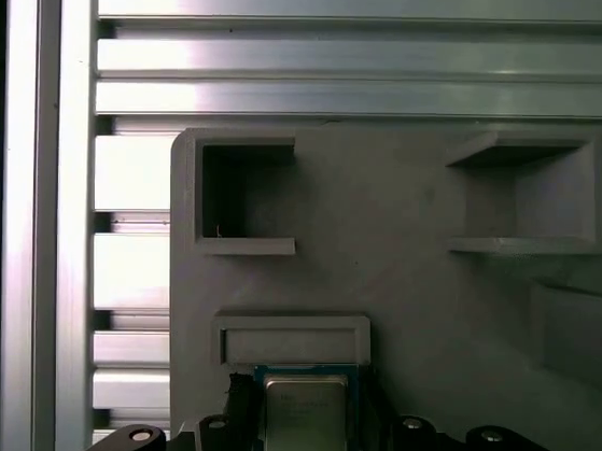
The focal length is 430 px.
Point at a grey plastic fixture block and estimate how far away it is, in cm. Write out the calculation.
Pixel: (533, 182)
Edge pixels: (466, 193), (601, 191)
Apparent size = √((601 − 466)² + (193 − 191)²) = 135 px
Actual size ≈ 4.7 cm
Depth = focal length × actual size ÷ apparent size = 430 × 4.7 ÷ 135 = 15.0 cm
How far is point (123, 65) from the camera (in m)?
0.175
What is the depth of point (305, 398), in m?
0.143
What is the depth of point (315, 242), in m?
0.167
